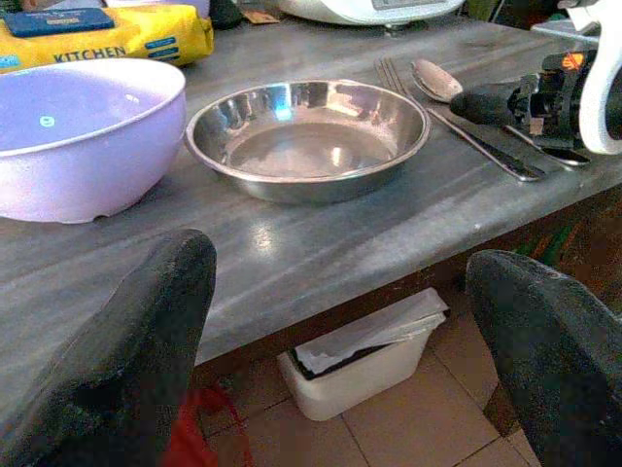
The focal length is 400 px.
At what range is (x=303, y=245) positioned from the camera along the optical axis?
0.211 metres

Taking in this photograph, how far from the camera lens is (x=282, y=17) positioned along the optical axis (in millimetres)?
665

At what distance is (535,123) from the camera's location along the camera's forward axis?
25.2 cm

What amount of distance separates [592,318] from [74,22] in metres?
0.489

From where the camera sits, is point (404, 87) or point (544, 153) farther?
point (404, 87)

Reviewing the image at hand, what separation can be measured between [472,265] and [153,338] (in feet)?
0.254

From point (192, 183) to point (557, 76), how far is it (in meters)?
0.239

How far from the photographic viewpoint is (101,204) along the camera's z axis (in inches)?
8.29

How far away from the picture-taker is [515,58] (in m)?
0.450

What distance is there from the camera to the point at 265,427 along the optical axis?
855mm

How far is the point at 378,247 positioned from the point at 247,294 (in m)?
0.073

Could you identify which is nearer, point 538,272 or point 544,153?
point 538,272

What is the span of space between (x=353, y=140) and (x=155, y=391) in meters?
0.245

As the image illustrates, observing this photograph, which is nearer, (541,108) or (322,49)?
(541,108)

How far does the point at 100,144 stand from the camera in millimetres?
180

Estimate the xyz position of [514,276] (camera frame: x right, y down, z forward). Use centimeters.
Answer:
(4.3, 0.9, 8.3)

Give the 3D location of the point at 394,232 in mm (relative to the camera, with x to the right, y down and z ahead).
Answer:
(45, 0, 218)

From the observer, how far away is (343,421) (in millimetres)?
862

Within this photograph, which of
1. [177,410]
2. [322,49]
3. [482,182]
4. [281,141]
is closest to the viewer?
[177,410]

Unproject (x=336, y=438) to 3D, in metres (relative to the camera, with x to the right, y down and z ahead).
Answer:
(0.051, 0.440, 0.836)

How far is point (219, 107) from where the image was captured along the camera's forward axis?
0.927 feet

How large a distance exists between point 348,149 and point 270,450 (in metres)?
0.756

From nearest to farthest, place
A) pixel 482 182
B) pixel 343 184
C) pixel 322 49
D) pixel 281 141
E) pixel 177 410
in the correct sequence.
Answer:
pixel 177 410
pixel 343 184
pixel 482 182
pixel 281 141
pixel 322 49
